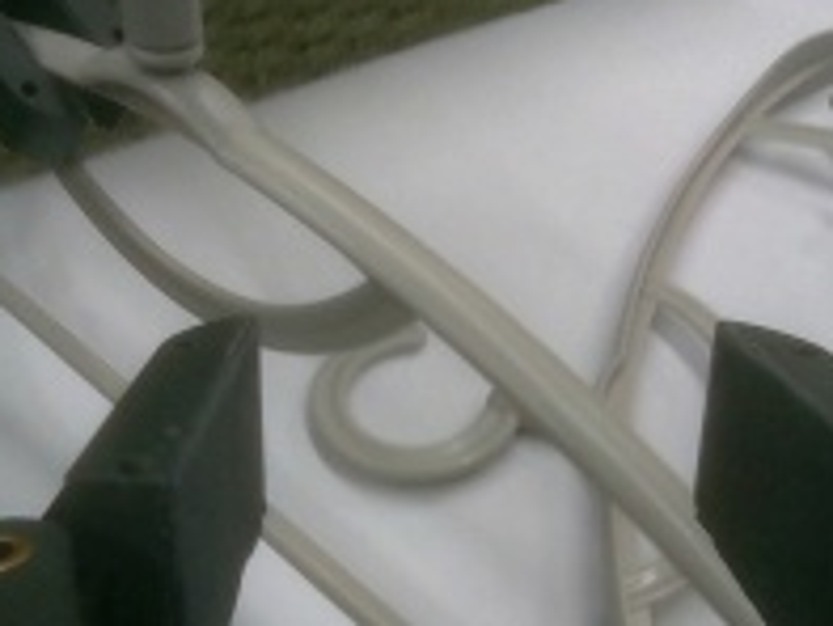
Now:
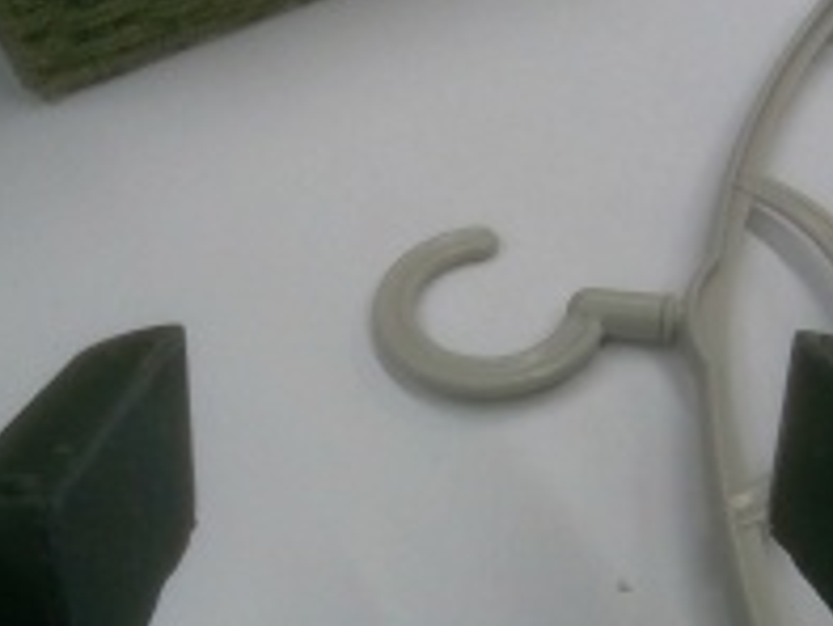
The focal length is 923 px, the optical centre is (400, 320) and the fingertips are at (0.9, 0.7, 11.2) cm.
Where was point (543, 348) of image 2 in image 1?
[465, 437]
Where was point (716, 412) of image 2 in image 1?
[615, 502]
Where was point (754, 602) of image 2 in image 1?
out of view
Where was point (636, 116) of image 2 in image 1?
[555, 221]
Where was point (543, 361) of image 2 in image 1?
[465, 449]
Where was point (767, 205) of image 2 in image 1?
[670, 308]
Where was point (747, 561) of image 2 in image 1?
out of view
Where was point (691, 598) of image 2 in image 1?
out of view
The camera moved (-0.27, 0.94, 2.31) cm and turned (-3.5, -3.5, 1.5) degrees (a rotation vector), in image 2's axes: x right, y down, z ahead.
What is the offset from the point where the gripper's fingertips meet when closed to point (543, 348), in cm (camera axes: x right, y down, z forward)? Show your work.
Same point in image 1: (465, 437)
Lens distortion: small
Without the rotation = (465, 437) rotated by (3.5, 3.5, -1.5) degrees = (524, 378)
Shift in y = 378 - 348 = 30 px
Pixels from centre = 378 - 320 = 58 px
Depth = (focal length * move down - pixels from centre * move ahead) / shift = (923 * 0.94 - 58 * 2.31) / 30 = (867.62 - 133.98) / 30 = 733.64 / 30 = 24.5 cm
Right of the camera = (x - centre x) * depth / focal length = (543 - 400) * 24.5 / 923 = 3.8 cm
Down from the camera = (y - centre y) * depth / focal length = (348 - 320) * 24.5 / 923 = 0.7 cm
From the fingertips = (right, down, depth) - fingertips = (3.8, 0.7, 24.5) - (0.9, 0.7, 11.2) = (2.9, 0.0, 13.3) cm
Would closing now pinch that exact spot? no
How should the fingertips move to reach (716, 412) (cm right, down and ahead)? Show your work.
Same point in image 1: (615, 502)
Lens distortion: small
Without the rotation = (615, 502) rotated by (3.5, 3.5, -1.5) degrees = (677, 440)
Shift in x = 677 - 716 = -39 px
Pixels from centre = 677 - 400 = 277 px
Depth = (focal length * move right - pixels from centre * move ahead) / shift = (923 * (-0.27) - 277 * 2.31) / (-39) = (-249.21 - 639.87) / (-39) = -889.08 / (-39) = 22.8 cm
Right of the camera = (x - centre x) * depth / focal length = (716 - 400) * 22.8 / 923 = 7.8 cm
Down from the camera = (y - centre y) * depth / focal length = (412 - 320) * 22.8 / 923 = 2.3 cm
From the fingertips = (right, down, depth) - fingertips = (7.8, 2.3, 22.8) - (0.9, 0.7, 11.2) = (6.9, 1.6, 11.6) cm
Would closing now pinch that exact spot? no
